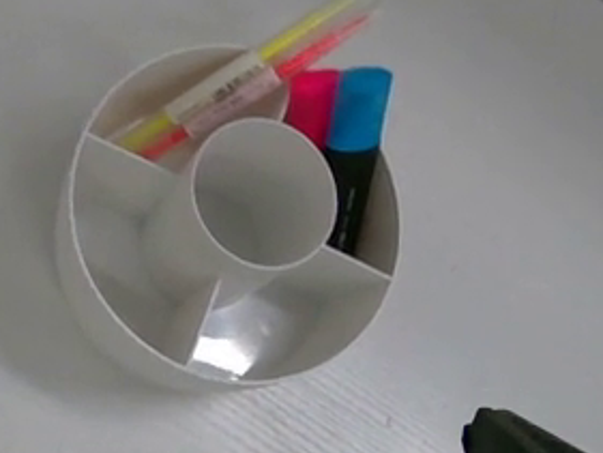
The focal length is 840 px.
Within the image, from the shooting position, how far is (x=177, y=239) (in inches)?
13.78

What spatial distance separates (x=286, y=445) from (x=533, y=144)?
0.253m

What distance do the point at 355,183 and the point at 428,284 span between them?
0.425 ft

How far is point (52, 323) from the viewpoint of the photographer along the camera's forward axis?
407mm

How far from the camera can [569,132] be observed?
564mm

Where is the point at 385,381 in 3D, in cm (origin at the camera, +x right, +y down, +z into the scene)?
(4.7, 8.7, 46.8)

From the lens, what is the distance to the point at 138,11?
0.470 m

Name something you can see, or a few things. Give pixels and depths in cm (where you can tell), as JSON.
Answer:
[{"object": "thin yellow stick", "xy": [310, 28], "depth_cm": 37.2}, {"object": "central cup", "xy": [260, 194], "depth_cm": 36.5}, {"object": "tray", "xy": [95, 269]}]

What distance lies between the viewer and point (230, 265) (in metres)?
0.333

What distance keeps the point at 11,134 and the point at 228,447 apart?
0.638 ft

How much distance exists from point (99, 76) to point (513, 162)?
10.15 inches

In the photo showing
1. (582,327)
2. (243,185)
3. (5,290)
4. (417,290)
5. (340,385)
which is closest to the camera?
(243,185)

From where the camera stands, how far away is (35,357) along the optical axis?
400 mm

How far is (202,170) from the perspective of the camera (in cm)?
35.3

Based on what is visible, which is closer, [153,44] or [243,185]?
[243,185]

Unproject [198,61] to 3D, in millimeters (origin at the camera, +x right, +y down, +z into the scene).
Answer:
(-45, -70, 372)

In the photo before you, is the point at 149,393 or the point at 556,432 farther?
the point at 556,432

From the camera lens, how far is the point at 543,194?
543mm
